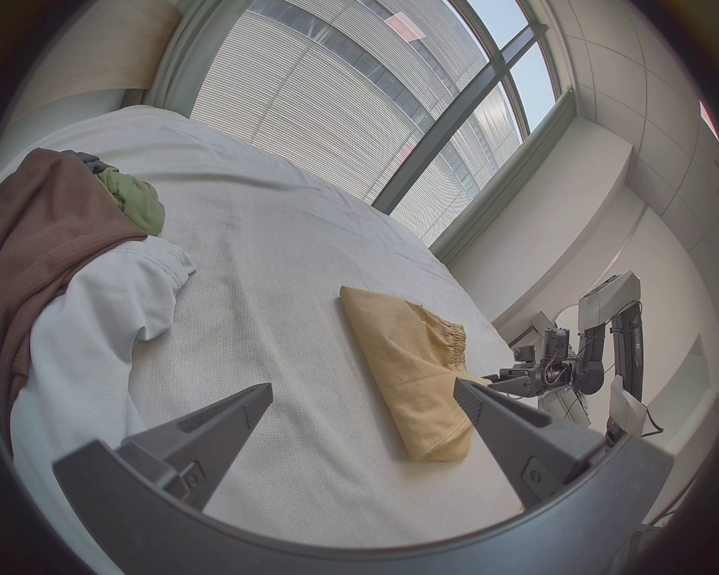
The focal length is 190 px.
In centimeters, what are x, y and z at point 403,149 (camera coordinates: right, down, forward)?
(31.9, -98.5, 117.8)

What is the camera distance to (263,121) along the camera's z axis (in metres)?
0.75

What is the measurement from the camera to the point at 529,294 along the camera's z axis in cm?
159.4

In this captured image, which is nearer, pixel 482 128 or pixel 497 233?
pixel 482 128

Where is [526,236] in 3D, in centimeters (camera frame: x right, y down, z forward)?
(164.3, -50.9, 150.2)

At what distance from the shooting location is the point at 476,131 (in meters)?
1.12

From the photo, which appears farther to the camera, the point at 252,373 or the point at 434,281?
the point at 434,281

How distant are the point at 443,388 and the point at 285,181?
0.66m

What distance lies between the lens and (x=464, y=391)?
0.261 feet

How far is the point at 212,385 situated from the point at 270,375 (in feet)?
0.17

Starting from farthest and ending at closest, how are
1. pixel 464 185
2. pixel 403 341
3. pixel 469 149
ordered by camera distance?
pixel 464 185 > pixel 469 149 > pixel 403 341

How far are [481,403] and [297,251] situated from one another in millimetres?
320

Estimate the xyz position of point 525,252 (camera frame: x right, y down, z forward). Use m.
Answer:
(1.610, -0.348, 1.511)

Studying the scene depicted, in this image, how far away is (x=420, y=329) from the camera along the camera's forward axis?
0.30 m

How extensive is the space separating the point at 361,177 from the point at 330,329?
4.165 feet

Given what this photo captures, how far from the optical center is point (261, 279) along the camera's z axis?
0.758 ft

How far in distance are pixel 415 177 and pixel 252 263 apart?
4.546 feet

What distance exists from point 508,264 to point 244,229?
2.13 m

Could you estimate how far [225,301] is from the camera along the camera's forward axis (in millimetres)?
178

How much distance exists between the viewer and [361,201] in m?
1.11

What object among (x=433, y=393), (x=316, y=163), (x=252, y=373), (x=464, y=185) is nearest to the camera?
(x=252, y=373)

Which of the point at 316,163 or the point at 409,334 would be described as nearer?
the point at 409,334

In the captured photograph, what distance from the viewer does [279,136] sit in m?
0.84
